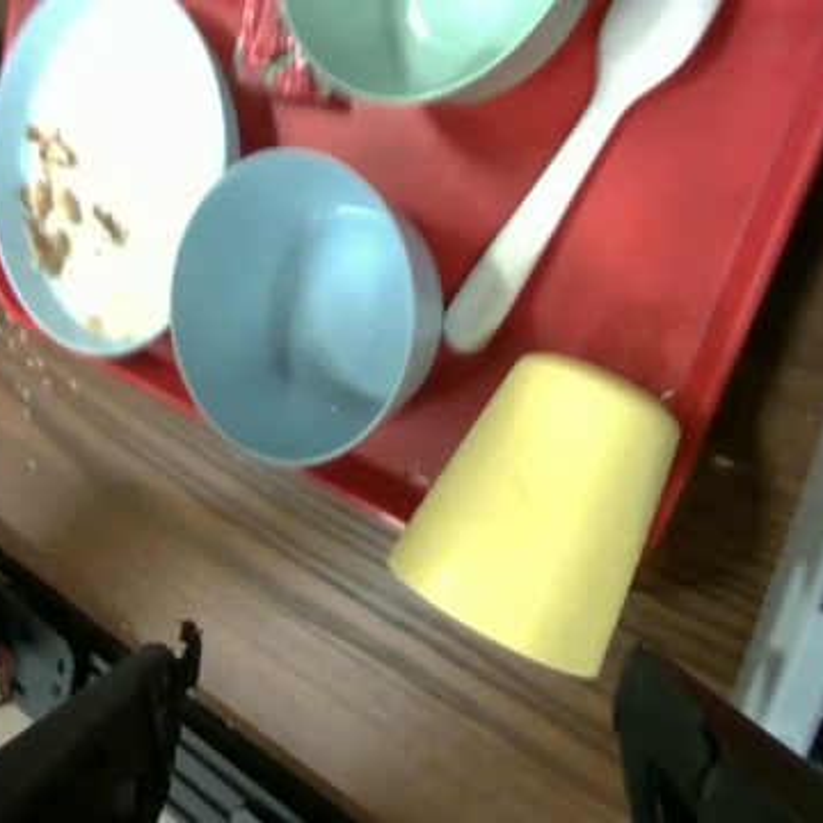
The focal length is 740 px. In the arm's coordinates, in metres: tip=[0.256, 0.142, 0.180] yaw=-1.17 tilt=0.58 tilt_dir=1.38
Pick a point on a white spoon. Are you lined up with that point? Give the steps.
White spoon: pixel (650, 35)
Spot straight below the gripper: (626, 481)
Gap right in the image ≈ -0.006 m, ignoring height (the point only appears right of the landing spot because of the viewpoint)
Gap up in the image ≈ 0.138 m
Image right, in the arm's axes = (cos(yaw), sin(yaw)) = (cos(-1.17), sin(-1.17)) = (0.390, -0.921)
Image up, in the arm's axes = (-sin(yaw), cos(yaw)) = (0.921, 0.390)
Move = gap right × image right + gap up × image up = -0.006 × (0.390, -0.921) + 0.138 × (0.921, 0.390) = (0.125, 0.059) m
Target = tip + move = (0.256, 0.142) + (0.125, 0.059) = (0.381, 0.201) m
Length of the move = √(0.125² + 0.059²) = 0.138 m
Lined up (within 0.02 m)? 0.138 ≥ 0.02, so no
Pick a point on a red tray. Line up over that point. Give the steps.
Red tray: pixel (645, 289)
Spot straight below the gripper: (626, 481)
Gap right in the image ≈ -0.007 m, ignoring height (the point only appears right of the landing spot because of the viewpoint)
Gap up in the image ≈ 0.058 m
Image right, in the arm's axes = (cos(yaw), sin(yaw)) = (cos(-1.17), sin(-1.17)) = (0.390, -0.921)
Image up, in the arm's axes = (-sin(yaw), cos(yaw)) = (0.921, 0.390)
Move = gap right × image right + gap up × image up = -0.007 × (0.390, -0.921) + 0.058 × (0.921, 0.390) = (0.051, 0.029) m
Target = tip + move = (0.256, 0.142) + (0.051, 0.029) = (0.307, 0.171) m
Length of the move = √(0.051² + 0.029²) = 0.059 m
Lined up before the move (within 0.02 m)? 0.059 ≥ 0.02, so no
